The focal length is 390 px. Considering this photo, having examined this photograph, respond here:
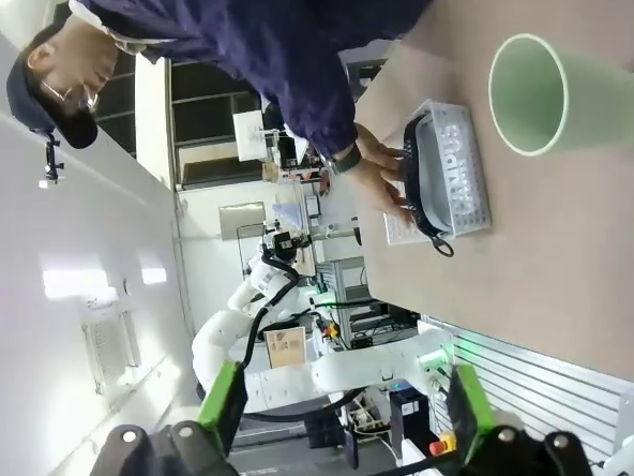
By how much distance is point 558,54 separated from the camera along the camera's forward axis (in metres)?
0.187

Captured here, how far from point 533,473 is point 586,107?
0.720 ft

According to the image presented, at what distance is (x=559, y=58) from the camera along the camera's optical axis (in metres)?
0.185

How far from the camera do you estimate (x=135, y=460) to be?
0.078 m

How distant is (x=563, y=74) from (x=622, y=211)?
24.0cm

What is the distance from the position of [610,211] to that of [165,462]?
459 millimetres

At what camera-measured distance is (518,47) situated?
8.99 inches

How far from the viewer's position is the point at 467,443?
0.095 metres

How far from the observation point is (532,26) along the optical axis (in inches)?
15.18

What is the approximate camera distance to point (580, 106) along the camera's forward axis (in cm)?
19.4

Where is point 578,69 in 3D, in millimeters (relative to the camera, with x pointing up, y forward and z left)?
(107, 189, -162)

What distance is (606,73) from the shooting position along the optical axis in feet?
0.652

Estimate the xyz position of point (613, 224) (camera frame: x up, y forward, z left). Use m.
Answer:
(0.019, 0.348, -0.330)

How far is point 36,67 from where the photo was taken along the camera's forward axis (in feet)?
1.805

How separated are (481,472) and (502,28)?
55.3cm

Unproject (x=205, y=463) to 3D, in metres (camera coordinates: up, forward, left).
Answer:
(-0.054, 0.080, 0.027)
